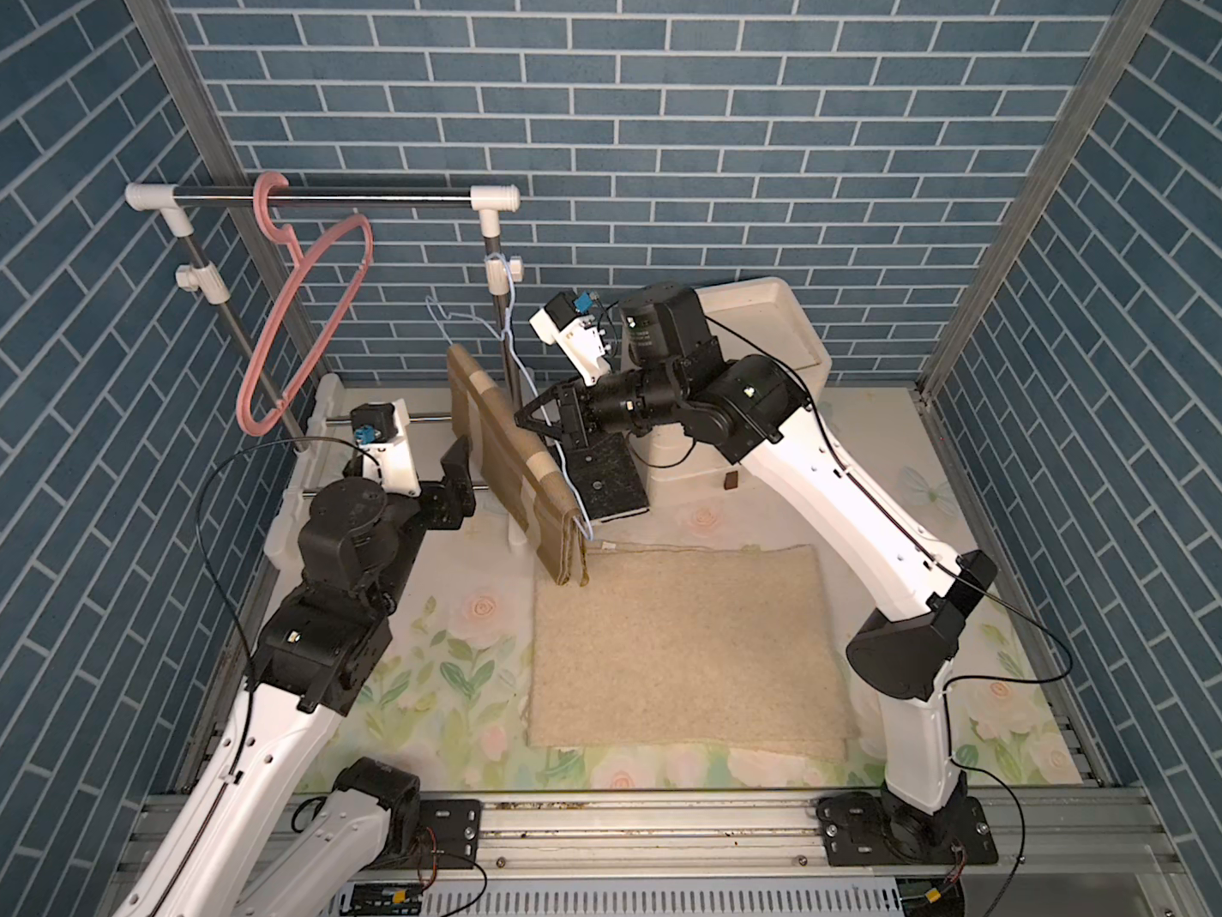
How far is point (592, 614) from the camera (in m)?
0.92
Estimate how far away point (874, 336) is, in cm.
118.3
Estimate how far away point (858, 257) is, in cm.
105.4
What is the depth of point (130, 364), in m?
0.74
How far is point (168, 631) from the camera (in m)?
0.82
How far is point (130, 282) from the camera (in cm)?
74.7
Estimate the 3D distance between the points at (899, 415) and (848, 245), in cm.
36.4
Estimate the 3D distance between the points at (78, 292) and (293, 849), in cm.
60.5
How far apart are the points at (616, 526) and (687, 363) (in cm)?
53.7
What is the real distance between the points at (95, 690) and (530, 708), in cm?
49.0
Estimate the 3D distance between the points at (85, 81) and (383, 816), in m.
0.83
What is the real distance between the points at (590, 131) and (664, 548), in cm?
62.5
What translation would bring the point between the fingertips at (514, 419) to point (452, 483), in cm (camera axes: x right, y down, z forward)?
-5.3, 6.4, -5.3
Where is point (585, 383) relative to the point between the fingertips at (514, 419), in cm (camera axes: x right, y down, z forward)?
7.6, -3.2, -6.4
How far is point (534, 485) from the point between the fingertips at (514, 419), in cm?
10.8
